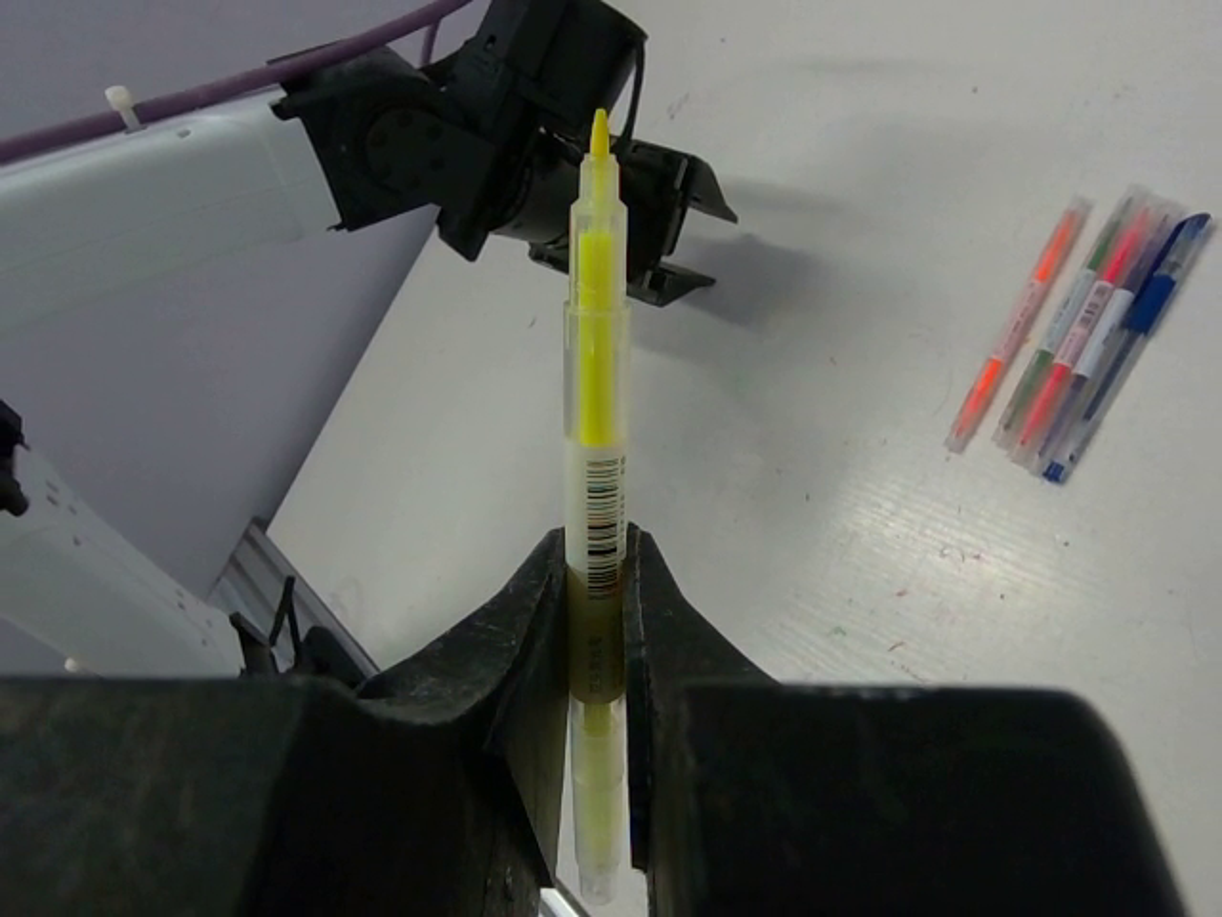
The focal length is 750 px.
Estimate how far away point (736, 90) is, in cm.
58.9
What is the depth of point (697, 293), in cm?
54.4
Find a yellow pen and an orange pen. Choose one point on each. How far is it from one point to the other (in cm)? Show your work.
Yellow pen: pixel (596, 314), depth ≈ 10.9 cm
Orange pen: pixel (1072, 220), depth ≈ 40.4 cm
Difference across the image ≈ 26.9 cm
Depth difference = 40.4 - 10.9 = 29.5 cm
Total distance = √(difference across the image² + depth difference²) = √(26.9² + 29.5²) = 39.9 cm
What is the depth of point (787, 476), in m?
0.453
